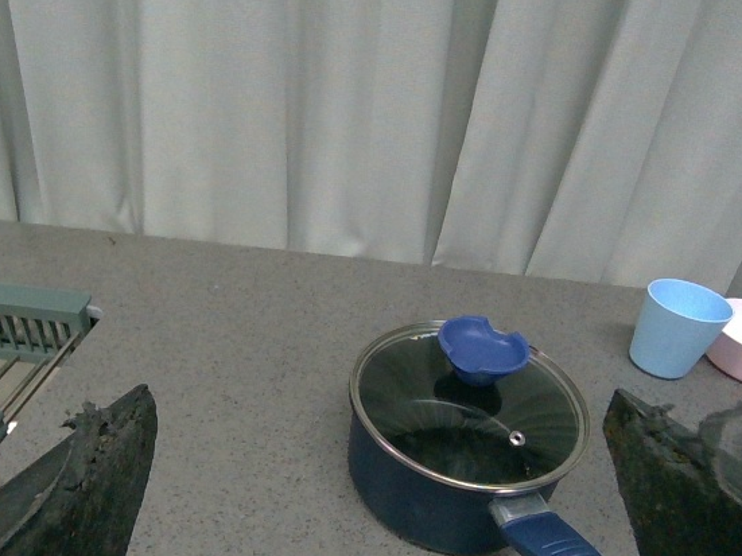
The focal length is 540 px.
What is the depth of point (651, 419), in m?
0.088
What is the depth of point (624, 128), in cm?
58.7
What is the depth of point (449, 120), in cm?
62.4
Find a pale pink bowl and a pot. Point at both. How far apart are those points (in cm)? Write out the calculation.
Pale pink bowl: at (733, 353), depth ≈ 55.0 cm
Pot: at (466, 486), depth ≈ 32.3 cm
Offset in the image plane ≈ 34.1 cm
Depth offset = 55.0 − 32.3 = 22.7 cm
Total distance = √(offset in the image plane² + depth offset²) = √(34.1² + 22.7²) = 41.0 cm
